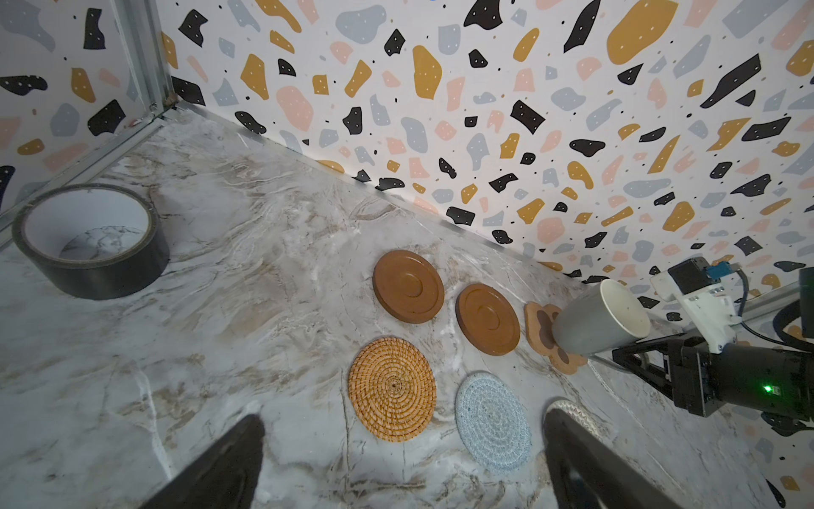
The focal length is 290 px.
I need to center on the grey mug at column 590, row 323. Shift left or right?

Right.

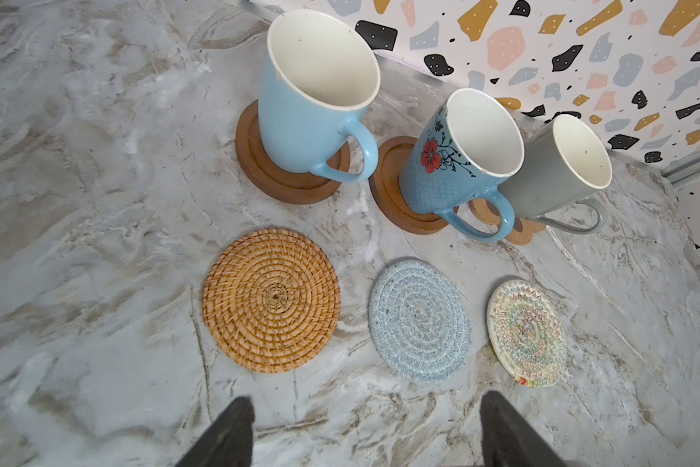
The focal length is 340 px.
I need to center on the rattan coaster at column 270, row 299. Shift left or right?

Left.

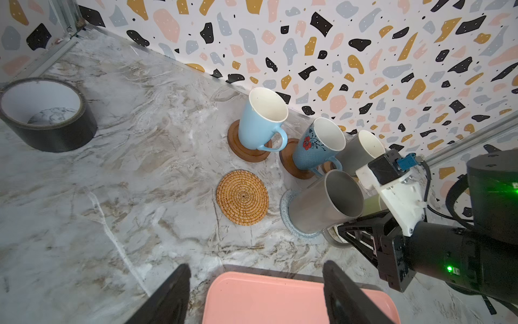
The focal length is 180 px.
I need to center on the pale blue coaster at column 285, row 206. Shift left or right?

Right.

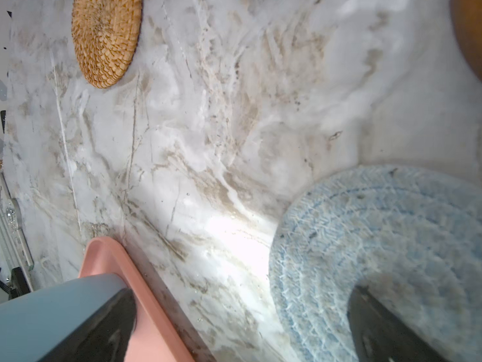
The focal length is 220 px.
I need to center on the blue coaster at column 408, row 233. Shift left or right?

Right.

